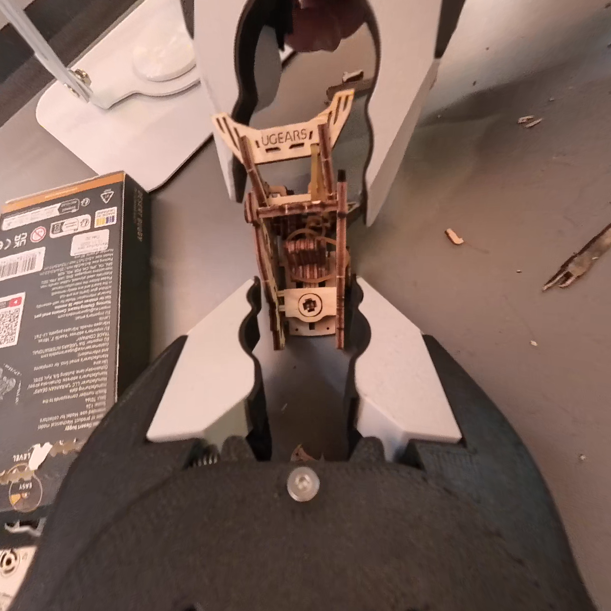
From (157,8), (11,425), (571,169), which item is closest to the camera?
(11,425)

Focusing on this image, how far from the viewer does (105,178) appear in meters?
0.167

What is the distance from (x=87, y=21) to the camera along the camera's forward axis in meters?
0.252

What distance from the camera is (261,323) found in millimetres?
156

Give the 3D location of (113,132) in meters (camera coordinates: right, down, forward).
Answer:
(-0.154, -0.139, 0.205)

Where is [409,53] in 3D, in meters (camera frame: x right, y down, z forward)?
(0.036, -0.088, 0.089)

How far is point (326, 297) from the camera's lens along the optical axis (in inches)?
5.22

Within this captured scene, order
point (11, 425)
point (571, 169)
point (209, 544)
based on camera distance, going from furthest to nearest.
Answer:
point (571, 169)
point (11, 425)
point (209, 544)

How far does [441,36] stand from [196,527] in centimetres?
14.9

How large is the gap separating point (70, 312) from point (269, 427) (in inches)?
5.03

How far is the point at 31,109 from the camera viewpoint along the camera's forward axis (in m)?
0.231

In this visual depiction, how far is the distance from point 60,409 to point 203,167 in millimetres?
173

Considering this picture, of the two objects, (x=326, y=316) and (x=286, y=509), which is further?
(x=326, y=316)

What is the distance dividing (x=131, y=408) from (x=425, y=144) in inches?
8.24

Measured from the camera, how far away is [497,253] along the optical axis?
0.480 ft

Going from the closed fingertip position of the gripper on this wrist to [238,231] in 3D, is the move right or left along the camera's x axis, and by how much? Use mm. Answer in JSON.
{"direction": "left", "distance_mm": 45}

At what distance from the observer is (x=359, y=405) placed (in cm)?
6.9

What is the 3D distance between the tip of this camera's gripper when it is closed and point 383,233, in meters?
0.057

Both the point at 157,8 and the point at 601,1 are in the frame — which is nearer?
the point at 601,1

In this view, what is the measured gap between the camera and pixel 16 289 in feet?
0.499

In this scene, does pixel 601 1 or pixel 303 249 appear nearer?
pixel 303 249

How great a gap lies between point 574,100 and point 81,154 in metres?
0.351

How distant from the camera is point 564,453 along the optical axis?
0.393ft

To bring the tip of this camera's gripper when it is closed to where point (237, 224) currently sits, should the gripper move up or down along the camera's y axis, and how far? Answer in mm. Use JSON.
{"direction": "up", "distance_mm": 40}

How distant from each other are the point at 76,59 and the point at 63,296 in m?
0.255

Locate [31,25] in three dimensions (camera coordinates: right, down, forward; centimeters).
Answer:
(-16.3, -16.6, 15.2)

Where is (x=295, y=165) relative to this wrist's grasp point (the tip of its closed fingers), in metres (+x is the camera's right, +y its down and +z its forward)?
(-0.007, -0.083, 0.028)
